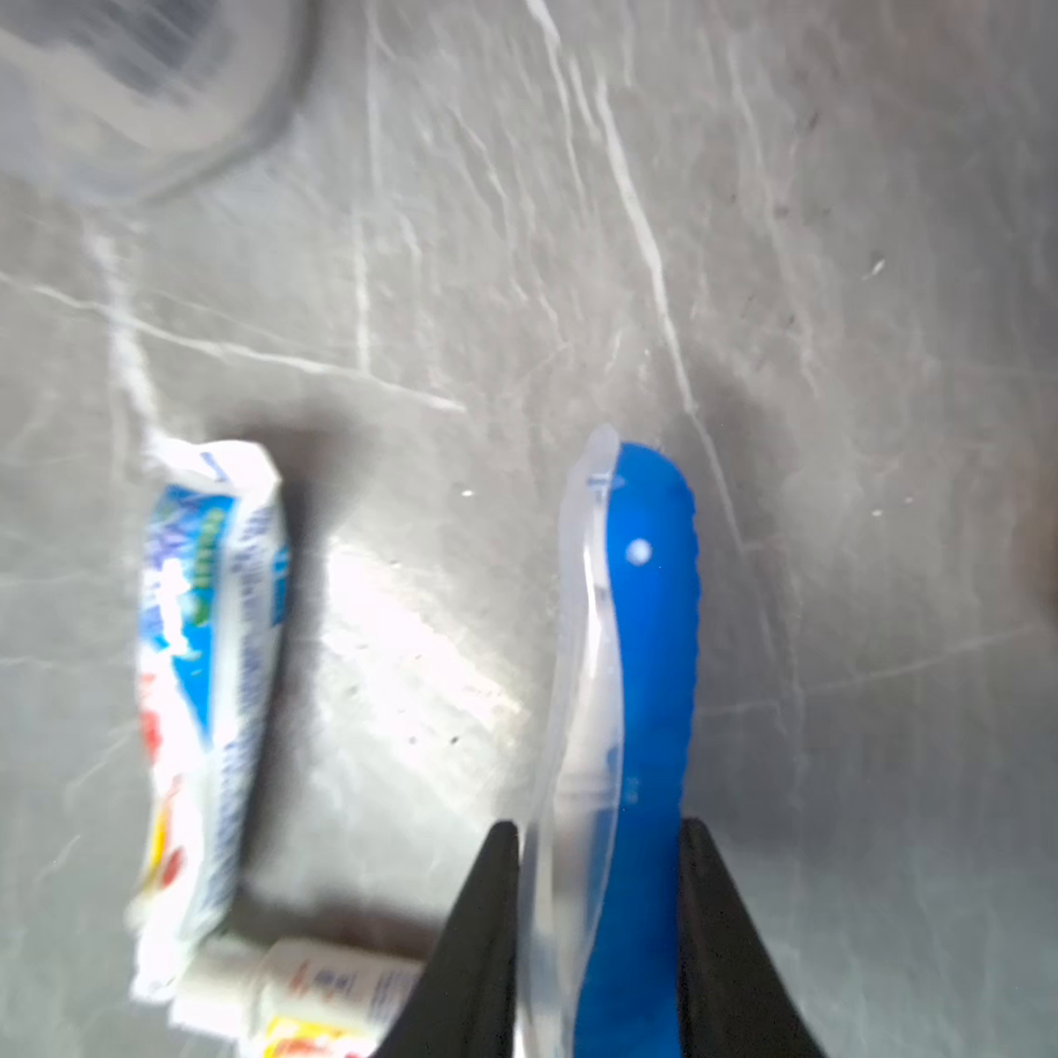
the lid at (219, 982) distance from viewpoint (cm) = 11.4
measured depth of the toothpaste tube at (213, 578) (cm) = 10.3
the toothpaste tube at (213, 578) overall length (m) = 0.096
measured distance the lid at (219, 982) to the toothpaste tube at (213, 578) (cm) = 7.5
